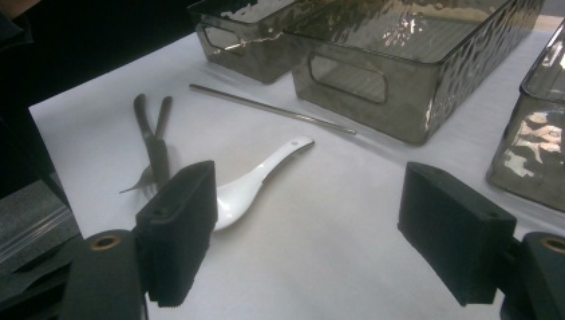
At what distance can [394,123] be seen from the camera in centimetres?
24.6

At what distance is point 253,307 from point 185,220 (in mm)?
131

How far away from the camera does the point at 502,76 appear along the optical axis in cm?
29.1

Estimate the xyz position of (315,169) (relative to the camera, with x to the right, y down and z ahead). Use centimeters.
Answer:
(2.8, 0.8, 25.0)

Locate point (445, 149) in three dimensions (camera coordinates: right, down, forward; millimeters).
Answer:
(134, -9, 239)

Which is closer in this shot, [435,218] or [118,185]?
[435,218]

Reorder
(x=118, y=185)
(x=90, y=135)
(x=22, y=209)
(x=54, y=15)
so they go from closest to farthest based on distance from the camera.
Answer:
(x=118, y=185), (x=90, y=135), (x=54, y=15), (x=22, y=209)

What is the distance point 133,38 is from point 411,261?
1.18 m

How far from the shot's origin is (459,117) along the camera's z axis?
0.859ft

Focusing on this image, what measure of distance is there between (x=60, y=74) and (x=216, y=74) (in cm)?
98.8

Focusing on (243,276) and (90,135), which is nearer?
(243,276)

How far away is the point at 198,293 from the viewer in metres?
0.19

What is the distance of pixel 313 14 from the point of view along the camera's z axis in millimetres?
299

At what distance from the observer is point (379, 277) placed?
0.581ft

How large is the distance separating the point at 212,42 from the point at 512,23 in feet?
1.11

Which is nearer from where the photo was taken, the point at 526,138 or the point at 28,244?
the point at 526,138

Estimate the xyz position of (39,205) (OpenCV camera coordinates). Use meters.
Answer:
(-1.101, 0.207, 1.308)

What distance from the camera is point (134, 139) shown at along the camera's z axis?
0.33 metres

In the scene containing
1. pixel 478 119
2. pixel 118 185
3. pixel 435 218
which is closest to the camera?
pixel 435 218

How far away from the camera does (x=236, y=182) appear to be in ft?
0.78

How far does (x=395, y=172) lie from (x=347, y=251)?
0.08 meters

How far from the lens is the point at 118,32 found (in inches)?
40.38

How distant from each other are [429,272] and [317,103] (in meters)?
0.19
